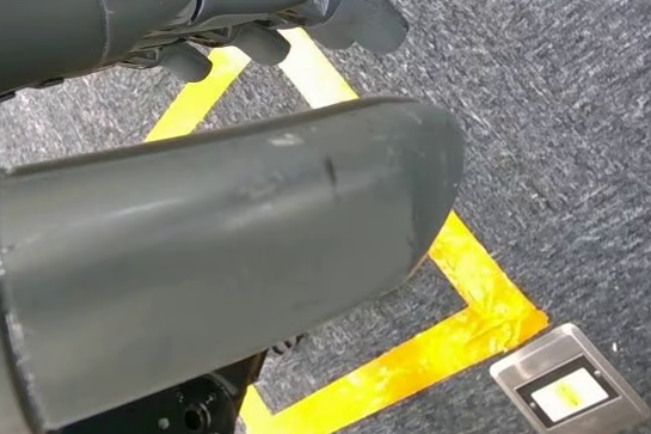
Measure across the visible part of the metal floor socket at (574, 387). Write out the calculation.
Physical size ≈ 11.6 cm
Endpoints: (530, 422), (608, 361)
Size in pixels = sqrt((608 - 530)^2 + (422 - 361)^2) = 99 px
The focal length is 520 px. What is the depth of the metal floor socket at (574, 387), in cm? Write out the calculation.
Distance from the camera = focal length * physical size / size in pixels = 520 * 11.6 / 99 = 60.9 cm
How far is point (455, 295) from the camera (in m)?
0.638
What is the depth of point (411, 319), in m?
0.675
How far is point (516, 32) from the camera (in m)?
0.559
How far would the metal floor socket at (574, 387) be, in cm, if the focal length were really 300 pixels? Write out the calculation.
Distance from the camera = focal length * physical size / size in pixels = 300 * 11.6 / 99 = 35.2 cm
